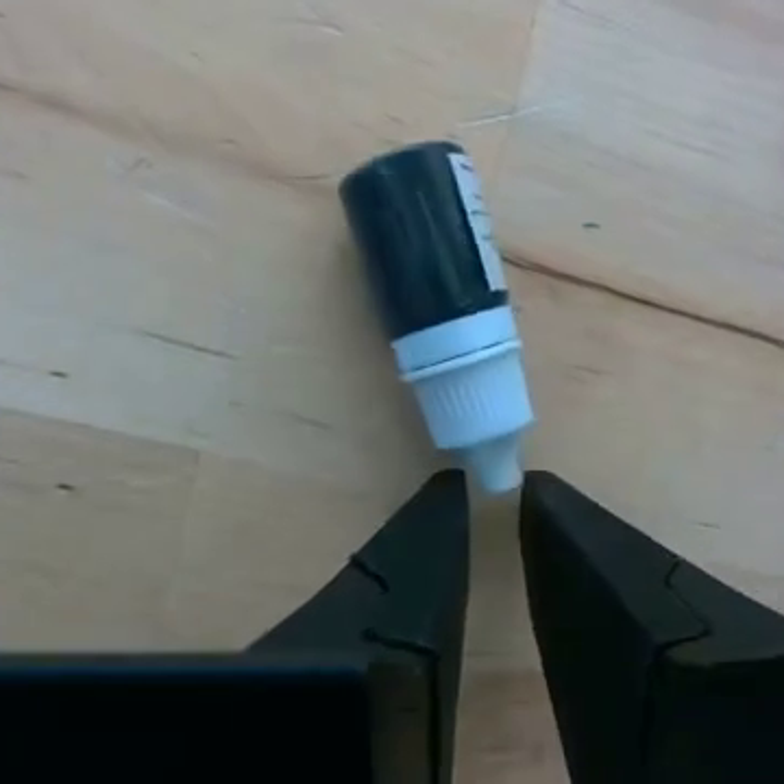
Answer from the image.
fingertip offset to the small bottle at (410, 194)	left by 1.4 cm / up by 4.7 cm / back by 0.8 cm
